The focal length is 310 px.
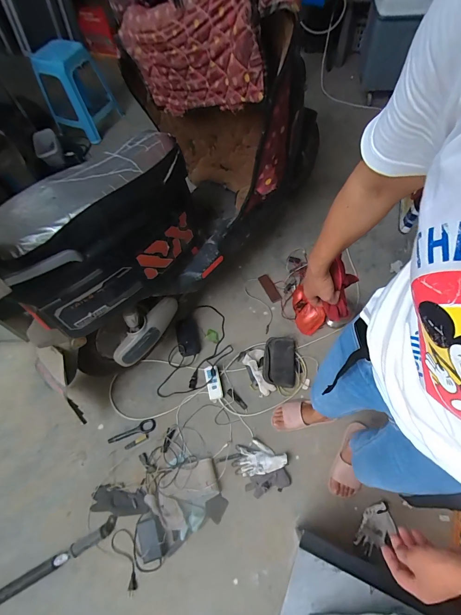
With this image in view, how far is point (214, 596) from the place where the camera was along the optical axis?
101.2 cm

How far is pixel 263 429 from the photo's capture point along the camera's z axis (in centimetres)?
124.3

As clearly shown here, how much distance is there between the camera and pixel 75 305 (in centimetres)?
91.6

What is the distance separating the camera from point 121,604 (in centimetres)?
103.1

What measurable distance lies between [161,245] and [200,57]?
0.670m

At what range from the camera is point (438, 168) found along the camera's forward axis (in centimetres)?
19.3

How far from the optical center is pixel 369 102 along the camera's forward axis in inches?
91.25

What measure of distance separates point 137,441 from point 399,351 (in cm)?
119.6

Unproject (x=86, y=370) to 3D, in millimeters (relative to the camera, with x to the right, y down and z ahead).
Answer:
(-595, 261, 1262)

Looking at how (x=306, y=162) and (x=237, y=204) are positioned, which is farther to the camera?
(x=306, y=162)

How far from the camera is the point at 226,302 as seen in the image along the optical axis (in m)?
1.558

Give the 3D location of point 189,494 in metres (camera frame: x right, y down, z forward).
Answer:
(-0.150, 0.684, 1.120)

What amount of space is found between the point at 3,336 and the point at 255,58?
5.811 ft

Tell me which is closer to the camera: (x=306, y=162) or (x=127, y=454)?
(x=127, y=454)

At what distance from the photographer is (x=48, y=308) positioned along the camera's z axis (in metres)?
0.867

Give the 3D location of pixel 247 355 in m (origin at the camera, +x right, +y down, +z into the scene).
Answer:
(0.077, 0.210, 1.351)

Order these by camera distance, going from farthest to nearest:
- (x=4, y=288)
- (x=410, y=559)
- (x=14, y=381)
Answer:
(x=14, y=381) > (x=4, y=288) > (x=410, y=559)

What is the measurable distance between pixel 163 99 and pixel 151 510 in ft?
5.576

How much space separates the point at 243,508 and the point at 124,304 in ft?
2.774

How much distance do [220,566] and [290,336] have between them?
885 millimetres

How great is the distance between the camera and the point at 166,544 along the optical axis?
42.48 inches

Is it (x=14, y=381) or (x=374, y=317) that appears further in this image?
(x=14, y=381)

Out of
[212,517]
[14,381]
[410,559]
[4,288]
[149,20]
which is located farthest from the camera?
[14,381]
